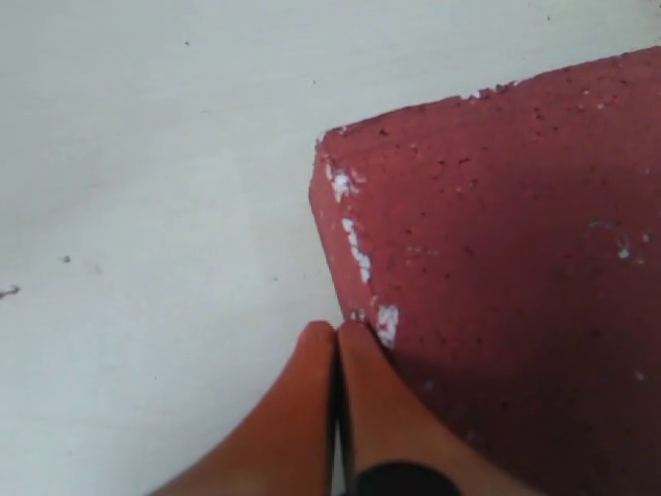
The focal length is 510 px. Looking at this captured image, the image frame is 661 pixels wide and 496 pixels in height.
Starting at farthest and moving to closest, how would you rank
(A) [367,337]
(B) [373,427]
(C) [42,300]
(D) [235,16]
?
1. (D) [235,16]
2. (C) [42,300]
3. (A) [367,337]
4. (B) [373,427]

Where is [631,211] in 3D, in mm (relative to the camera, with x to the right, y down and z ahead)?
(70, -9, 120)

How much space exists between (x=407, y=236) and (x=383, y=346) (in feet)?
0.082

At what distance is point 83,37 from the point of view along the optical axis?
172mm

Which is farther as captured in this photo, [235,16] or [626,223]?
[235,16]

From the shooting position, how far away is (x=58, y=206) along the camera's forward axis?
6.19 inches

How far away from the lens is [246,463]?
66 millimetres

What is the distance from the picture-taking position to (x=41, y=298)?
150 millimetres

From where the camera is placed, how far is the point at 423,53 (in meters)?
0.180

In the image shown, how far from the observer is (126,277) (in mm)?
154

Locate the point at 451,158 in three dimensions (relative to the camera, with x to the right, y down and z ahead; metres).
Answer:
(0.029, -0.021, 0.121)

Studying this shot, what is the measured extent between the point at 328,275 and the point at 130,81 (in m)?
0.092

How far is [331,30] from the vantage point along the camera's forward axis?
0.180 metres

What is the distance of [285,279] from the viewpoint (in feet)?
0.516

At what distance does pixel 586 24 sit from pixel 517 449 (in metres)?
0.158

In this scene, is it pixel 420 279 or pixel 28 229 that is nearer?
pixel 420 279

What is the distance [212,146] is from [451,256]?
0.090 meters

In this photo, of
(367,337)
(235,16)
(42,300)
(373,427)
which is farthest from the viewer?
(235,16)

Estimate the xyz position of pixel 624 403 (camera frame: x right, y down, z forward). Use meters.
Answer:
(0.062, 0.032, 0.110)

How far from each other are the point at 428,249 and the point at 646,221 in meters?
0.052

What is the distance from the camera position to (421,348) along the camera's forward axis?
0.362ft

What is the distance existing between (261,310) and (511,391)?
74 mm

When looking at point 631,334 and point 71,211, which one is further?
point 71,211
